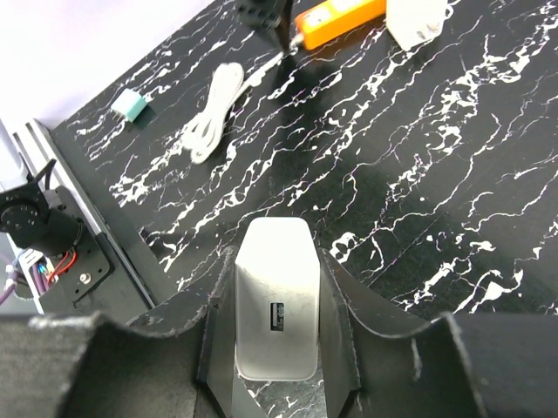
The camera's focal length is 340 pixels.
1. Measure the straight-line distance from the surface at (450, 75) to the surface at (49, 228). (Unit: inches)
approximately 22.4 inches
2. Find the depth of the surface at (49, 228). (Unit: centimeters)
approximately 43.6 centimeters
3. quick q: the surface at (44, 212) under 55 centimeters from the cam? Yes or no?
yes
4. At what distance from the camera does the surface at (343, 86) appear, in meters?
approximately 0.498 meters
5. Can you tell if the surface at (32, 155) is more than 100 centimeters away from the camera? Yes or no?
no
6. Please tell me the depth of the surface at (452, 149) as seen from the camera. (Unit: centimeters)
approximately 41.5 centimeters
